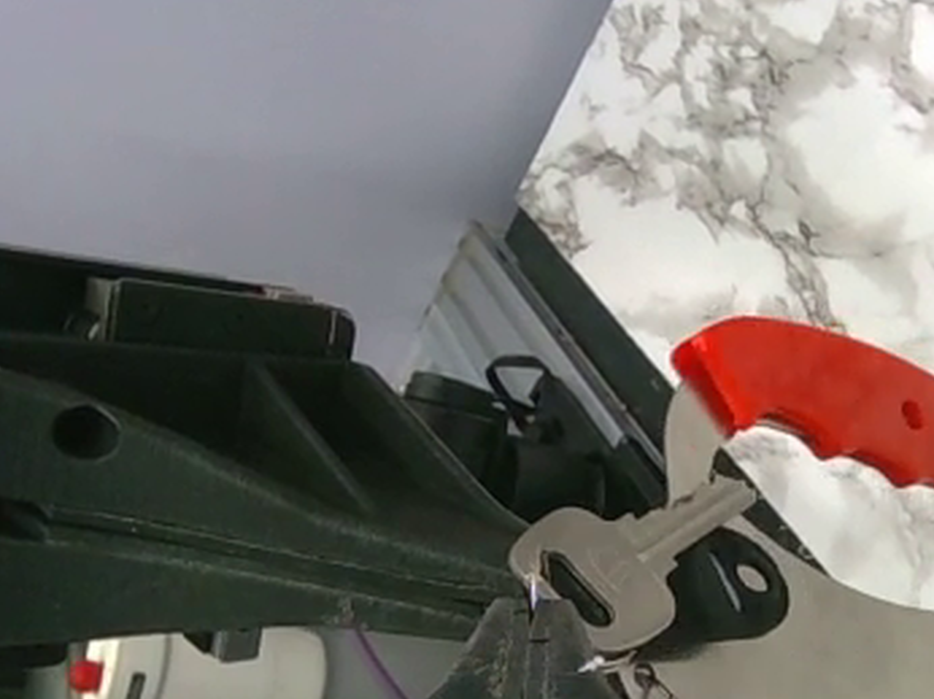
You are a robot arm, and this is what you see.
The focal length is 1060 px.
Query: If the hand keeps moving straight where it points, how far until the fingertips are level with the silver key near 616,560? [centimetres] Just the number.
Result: 2.3
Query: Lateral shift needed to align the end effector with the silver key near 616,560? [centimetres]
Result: right 1.2
